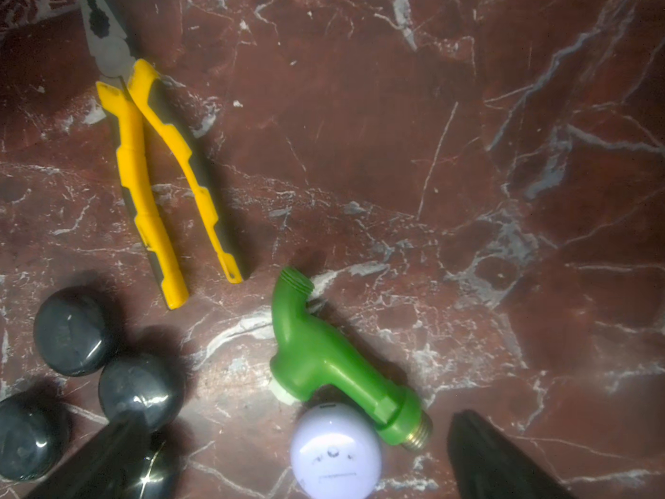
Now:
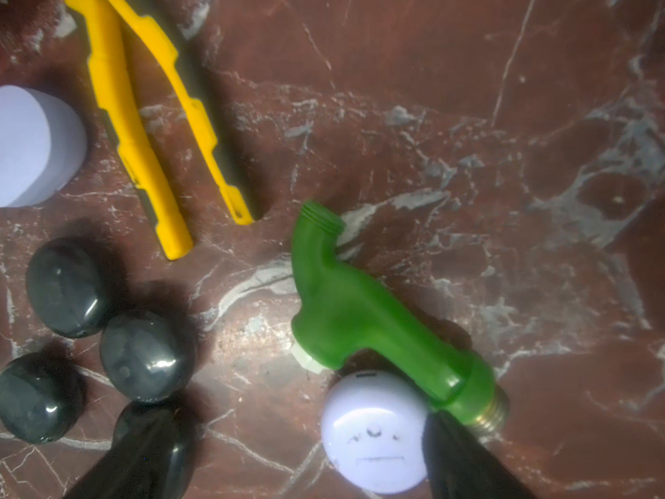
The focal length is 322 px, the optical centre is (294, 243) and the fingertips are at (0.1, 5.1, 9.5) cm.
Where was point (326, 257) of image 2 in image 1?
[299, 310]
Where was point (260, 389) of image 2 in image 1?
[238, 422]
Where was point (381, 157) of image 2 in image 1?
[341, 236]
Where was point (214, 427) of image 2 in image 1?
[195, 458]
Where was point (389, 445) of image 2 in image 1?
[344, 464]
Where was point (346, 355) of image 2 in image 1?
[312, 390]
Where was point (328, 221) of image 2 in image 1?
[302, 284]
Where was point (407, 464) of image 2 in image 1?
[358, 478]
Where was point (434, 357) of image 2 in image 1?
[379, 391]
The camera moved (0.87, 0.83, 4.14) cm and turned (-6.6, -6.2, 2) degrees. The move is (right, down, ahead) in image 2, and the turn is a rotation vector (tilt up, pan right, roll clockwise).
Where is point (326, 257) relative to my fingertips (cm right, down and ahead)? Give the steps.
Match in image 1: (299, 310)
Lens distortion: small, but non-square pixels can throw off triangulation
Estimated depth ≈ 12.9 cm
Right of the camera = (x − centre x) × depth / focal length = (326 − 294) × 12.9 / 322 = 1.3 cm
Down from the camera = (y − centre y) × depth / focal length = (257 − 243) × 12.9 / 322 = 0.6 cm
From the fingertips = (right, down, depth) − fingertips = (1.3, 0.6, 12.9) − (0.1, 5.1, 9.5) = (1.2, -4.5, 3.4) cm
Between the fingers? no
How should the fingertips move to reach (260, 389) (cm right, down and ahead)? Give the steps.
Match in image 1: (238, 422)
Lens distortion: small
With the camera's turn undone = (238, 422) rotated by (6.6, 6.2, -2) degrees = (281, 376)
Shift in x = 281 − 260 = 21 px
Pixels from centre = 281 − 294 = -13 px
Depth = (focal length × move right − pixels from centre × move ahead) / shift = (322 × 0.87 − (-13) × 4.14) / 21 = (280.14 − (-53.82)) / 21 = 333.96 / 21 = 15.9 cm
Right of the camera ≈ -1.7 cm
Down from the camera ≈ 6.8 cm
From the fingertips = (right, down, depth) − fingertips = (-1.7, 6.8, 15.9) − (0.1, 5.1, 9.5) = (-1.8, 1.7, 6.4) cm
Between the fingers? no
